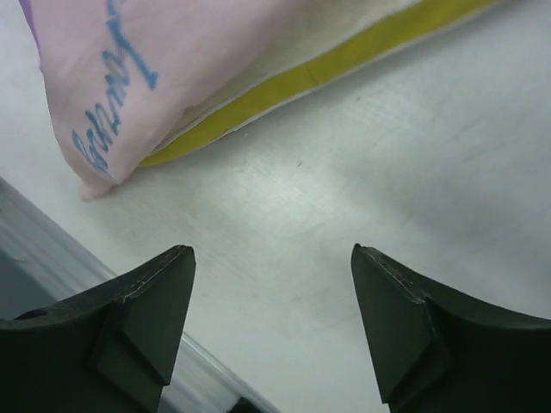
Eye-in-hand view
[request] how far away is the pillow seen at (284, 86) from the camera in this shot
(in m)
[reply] That's 0.213m.
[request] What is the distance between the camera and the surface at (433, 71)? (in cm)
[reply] Close to 23.0cm.
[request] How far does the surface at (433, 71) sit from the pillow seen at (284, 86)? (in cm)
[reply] Around 10.6cm, point to point.
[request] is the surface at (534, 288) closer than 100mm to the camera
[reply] No
